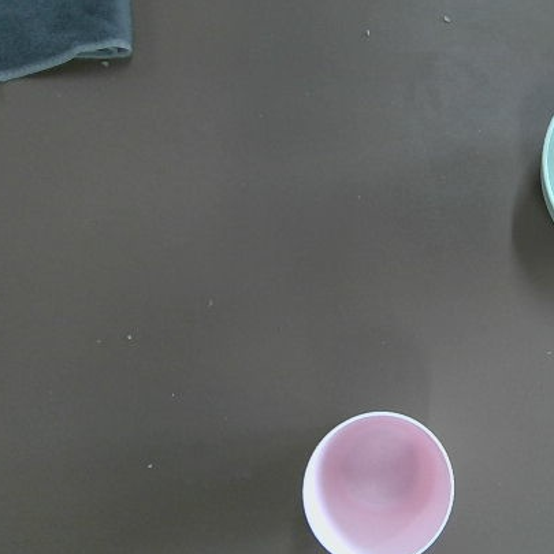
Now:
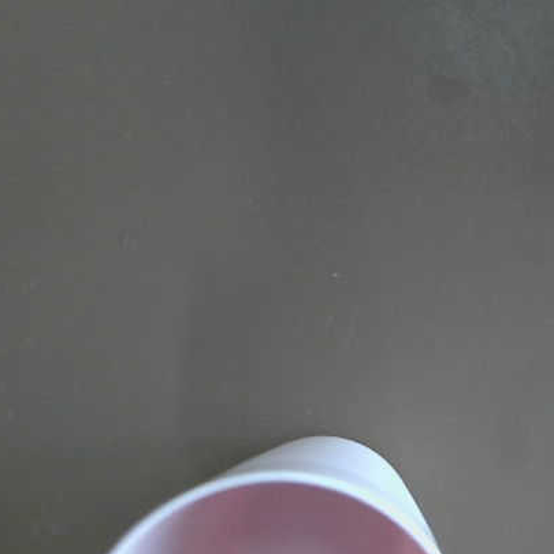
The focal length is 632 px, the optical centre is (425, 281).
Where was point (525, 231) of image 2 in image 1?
[475, 317]
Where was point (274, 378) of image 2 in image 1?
[355, 394]
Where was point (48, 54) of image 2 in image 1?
[240, 239]
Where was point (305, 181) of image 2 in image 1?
[367, 296]
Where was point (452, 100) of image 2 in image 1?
[437, 255]
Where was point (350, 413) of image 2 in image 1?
[393, 410]
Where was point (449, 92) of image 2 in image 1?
[435, 251]
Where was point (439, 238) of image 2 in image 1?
[433, 322]
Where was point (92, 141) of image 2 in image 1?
[263, 281]
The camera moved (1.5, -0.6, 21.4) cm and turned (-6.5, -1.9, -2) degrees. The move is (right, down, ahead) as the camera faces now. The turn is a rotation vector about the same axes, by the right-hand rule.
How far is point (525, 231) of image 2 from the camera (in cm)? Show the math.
In image 1: (475, 317)
Lens distortion: small
With the camera's turn undone = (475, 317) rotated by (6.5, 1.9, 2) degrees = (496, 247)
Disparity in x = 496 - 525 = -29 px
Pixels from centre = 496 - 425 = 71 px
Depth = (focal length * move right - pixels from centre * move ahead) / disparity = (632 * 1.5 - 71 * 21.4) / (-29) = (948 - 1519.4) / (-29) = -571.4 / (-29) = 19.7 cm
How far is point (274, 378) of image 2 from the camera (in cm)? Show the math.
In image 1: (355, 394)
Lens distortion: small
With the camera's turn undone = (355, 394) rotated by (6.5, 1.9, 2) degrees = (374, 319)
Disparity in x = 374 - 274 = 100 px
Pixels from centre = 374 - 425 = -51 px
Depth = (focal length * move right - pixels from centre * move ahead) / disparity = (632 * 1.5 - (-51) * 21.4) / 100 = (948 - (-1091.4)) / 100 = 2039.4 / 100 = 20.4 cm
